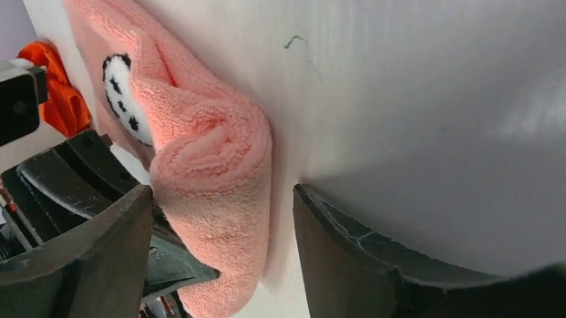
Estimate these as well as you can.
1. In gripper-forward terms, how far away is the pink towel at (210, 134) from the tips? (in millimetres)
20 millimeters in the pointing direction.
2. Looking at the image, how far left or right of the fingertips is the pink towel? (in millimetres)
5 millimeters to the left.
